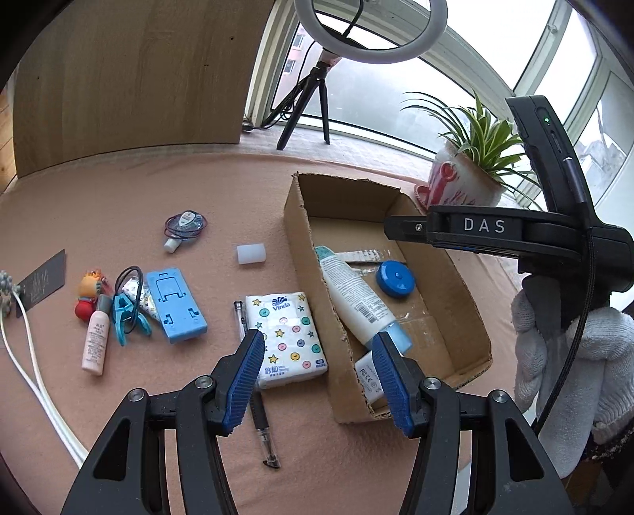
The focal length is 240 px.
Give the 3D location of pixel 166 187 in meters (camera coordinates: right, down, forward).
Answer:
(-0.208, -0.112, 0.274)

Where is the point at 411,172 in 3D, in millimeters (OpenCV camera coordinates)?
(249, -259, 581)

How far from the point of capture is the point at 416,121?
2.074ft

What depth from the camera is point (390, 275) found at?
0.279 m

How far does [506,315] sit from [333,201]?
0.377 meters

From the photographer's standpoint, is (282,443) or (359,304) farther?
(359,304)

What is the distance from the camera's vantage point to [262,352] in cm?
11.4

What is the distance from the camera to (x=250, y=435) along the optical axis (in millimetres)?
152

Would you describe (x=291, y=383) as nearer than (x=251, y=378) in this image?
No

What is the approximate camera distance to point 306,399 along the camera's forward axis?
0.603 ft

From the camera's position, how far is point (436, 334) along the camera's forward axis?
0.260 meters

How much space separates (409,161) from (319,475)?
0.749m

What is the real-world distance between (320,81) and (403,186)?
0.289m

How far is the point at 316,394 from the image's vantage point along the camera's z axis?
0.621ft

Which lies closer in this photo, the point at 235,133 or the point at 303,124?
the point at 235,133

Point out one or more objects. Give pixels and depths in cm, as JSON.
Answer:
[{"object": "open cardboard box", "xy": [295, 221], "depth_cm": 25.1}, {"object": "blue clip", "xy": [125, 318], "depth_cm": 15.8}, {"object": "patterned tissue pack", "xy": [287, 337], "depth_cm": 18.4}, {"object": "blue round disc", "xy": [395, 279], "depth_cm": 27.8}, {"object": "white cap", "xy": [250, 253], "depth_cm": 24.3}, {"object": "white charger", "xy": [366, 376], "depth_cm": 17.3}]

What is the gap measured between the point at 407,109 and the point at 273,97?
413 millimetres

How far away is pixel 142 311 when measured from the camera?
178mm
